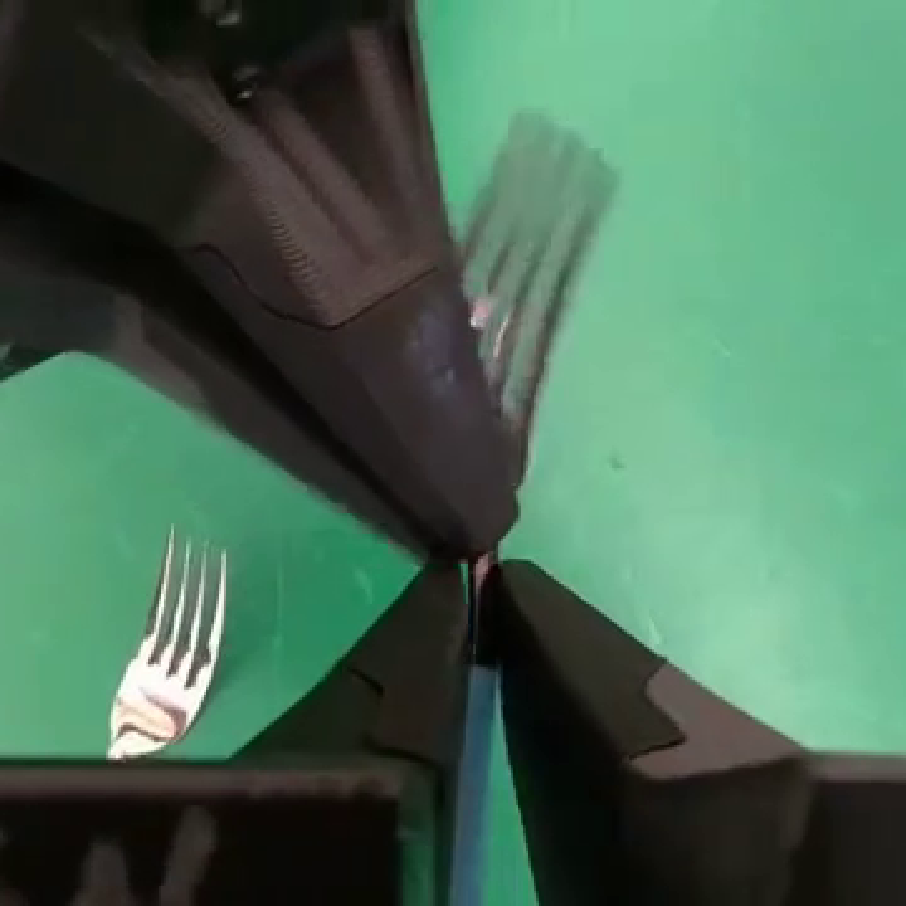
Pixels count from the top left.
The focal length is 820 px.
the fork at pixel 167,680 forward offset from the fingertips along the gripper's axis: 11 cm
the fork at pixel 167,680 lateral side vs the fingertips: left
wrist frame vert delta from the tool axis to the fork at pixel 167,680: down: 9 cm
